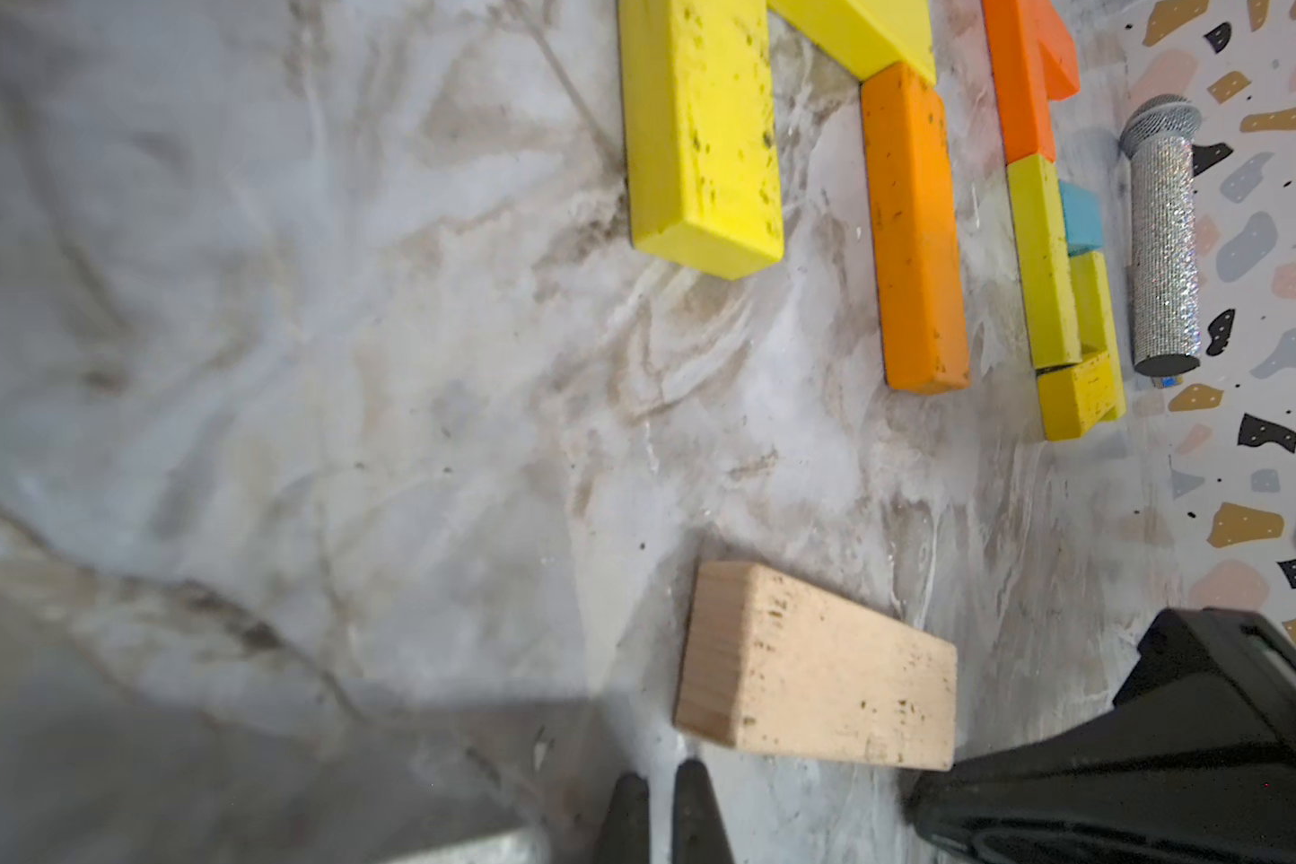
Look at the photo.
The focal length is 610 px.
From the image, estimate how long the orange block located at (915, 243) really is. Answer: about 9.0 cm
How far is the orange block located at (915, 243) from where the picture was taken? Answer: about 17.1 cm
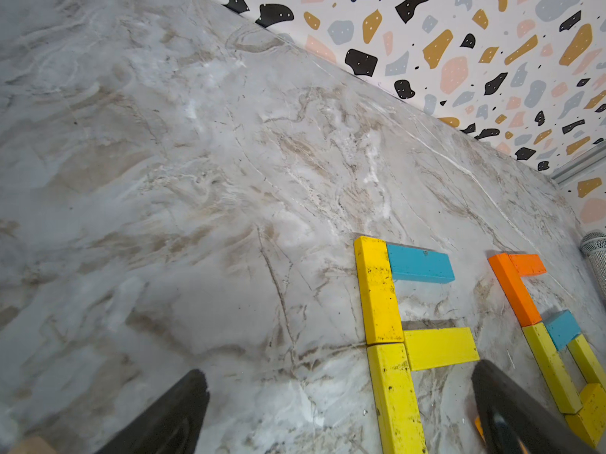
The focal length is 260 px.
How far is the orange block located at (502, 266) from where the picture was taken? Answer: about 34.0 cm
